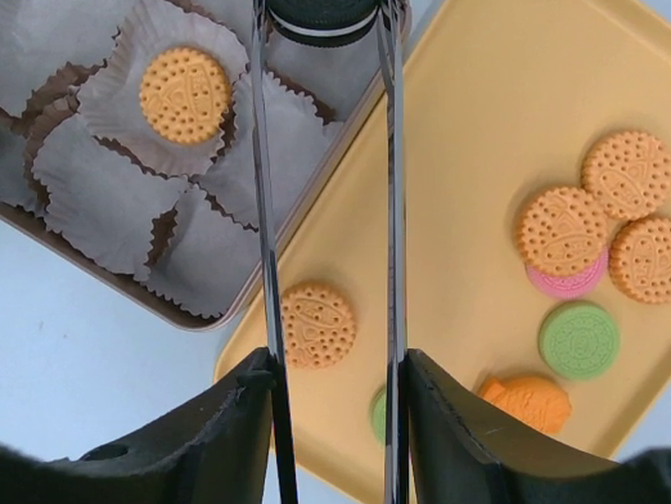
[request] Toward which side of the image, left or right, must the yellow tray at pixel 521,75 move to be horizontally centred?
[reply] left
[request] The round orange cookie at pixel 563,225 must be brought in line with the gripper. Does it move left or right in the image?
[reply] left
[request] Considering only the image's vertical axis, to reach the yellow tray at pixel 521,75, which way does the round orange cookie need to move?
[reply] up
